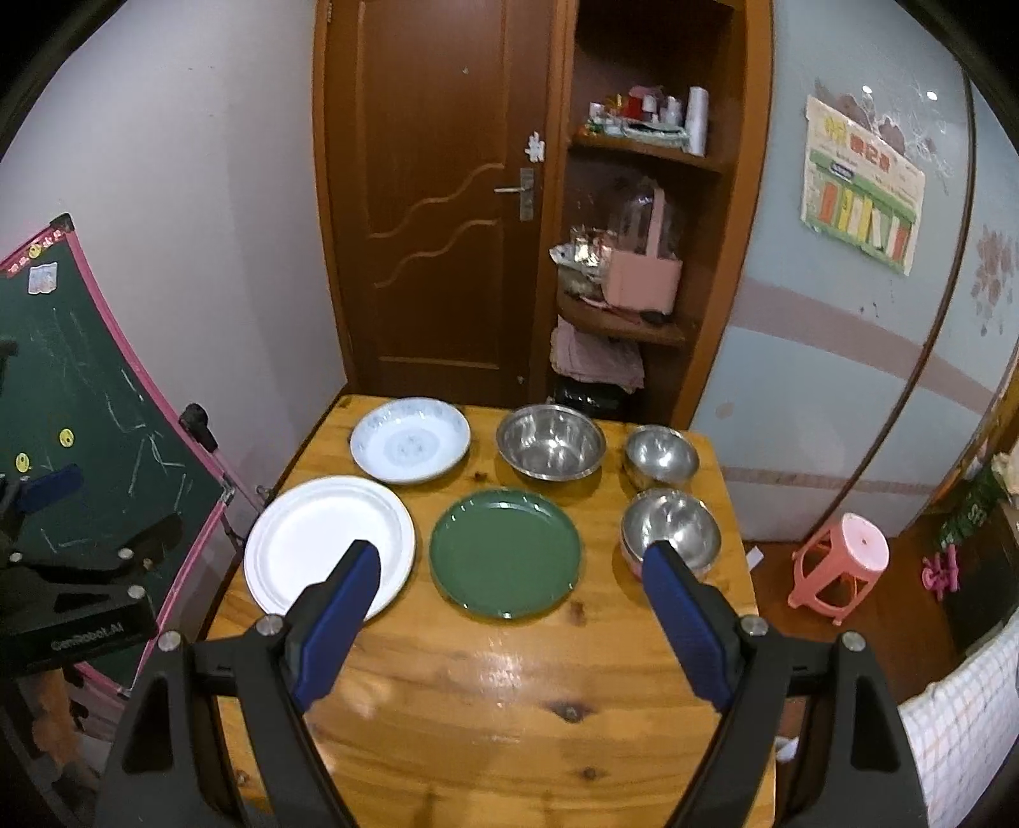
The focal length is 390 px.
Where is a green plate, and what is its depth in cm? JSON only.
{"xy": [504, 553], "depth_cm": 44.7}
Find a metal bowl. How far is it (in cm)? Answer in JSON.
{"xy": [546, 441], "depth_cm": 58.1}
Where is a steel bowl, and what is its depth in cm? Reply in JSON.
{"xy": [670, 516], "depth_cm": 43.6}
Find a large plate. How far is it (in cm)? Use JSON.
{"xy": [306, 530], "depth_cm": 45.6}
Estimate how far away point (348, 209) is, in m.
1.215
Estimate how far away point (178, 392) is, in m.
0.737
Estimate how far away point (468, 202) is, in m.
1.181
